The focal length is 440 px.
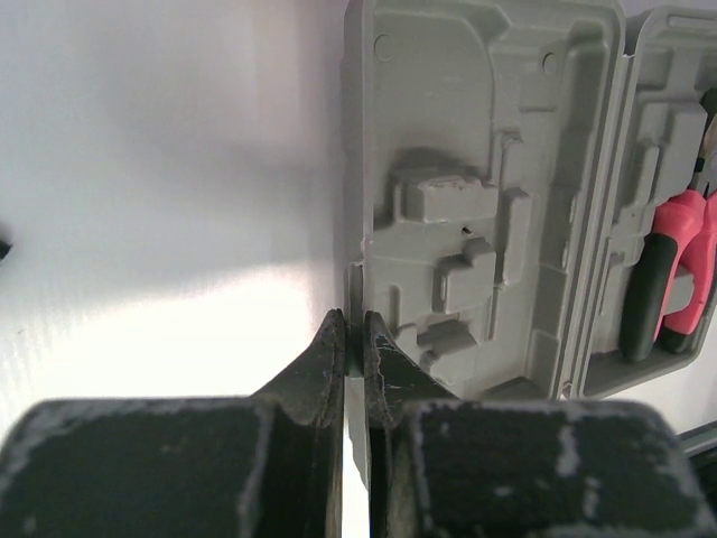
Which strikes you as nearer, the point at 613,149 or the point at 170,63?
the point at 170,63

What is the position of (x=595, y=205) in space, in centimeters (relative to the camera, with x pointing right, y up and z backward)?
(10.8, 3.0, -20.1)

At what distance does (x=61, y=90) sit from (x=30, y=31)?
0.049 feet

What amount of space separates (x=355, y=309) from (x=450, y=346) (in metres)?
0.072

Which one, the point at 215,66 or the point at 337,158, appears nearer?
the point at 215,66

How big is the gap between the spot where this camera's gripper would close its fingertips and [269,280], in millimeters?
42

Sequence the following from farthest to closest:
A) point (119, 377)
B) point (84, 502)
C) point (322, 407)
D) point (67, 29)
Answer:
point (119, 377) → point (67, 29) → point (322, 407) → point (84, 502)

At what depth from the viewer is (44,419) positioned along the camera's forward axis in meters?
0.033

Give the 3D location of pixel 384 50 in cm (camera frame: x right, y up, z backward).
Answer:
(0.8, 7.5, -14.8)

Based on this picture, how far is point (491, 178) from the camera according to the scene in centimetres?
18.2

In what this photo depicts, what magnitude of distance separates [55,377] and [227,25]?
0.428 feet

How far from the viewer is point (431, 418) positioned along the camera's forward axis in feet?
0.108

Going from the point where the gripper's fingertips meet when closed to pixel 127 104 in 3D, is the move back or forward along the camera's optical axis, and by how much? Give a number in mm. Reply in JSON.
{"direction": "back", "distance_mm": 18}

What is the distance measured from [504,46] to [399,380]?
0.144 metres

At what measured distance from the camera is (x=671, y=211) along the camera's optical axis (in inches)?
9.35

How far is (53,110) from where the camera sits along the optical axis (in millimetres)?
124

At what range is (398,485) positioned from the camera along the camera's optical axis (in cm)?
4.0

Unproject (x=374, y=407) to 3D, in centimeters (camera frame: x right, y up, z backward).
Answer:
(0.2, -2.3, -7.2)

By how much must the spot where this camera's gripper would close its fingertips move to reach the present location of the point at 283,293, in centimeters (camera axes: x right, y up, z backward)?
(-2.9, 0.9, -2.5)

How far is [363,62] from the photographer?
0.133m

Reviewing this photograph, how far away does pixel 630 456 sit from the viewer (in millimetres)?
31

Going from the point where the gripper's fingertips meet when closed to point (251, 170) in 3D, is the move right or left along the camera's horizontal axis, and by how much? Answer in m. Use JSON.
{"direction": "left", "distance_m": 0.037}

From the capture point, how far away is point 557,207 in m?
0.205

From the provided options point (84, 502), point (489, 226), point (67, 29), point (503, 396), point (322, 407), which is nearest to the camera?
point (84, 502)

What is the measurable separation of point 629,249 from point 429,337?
5.32 inches

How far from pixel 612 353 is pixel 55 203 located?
0.967 feet

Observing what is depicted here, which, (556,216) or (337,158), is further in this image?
(556,216)
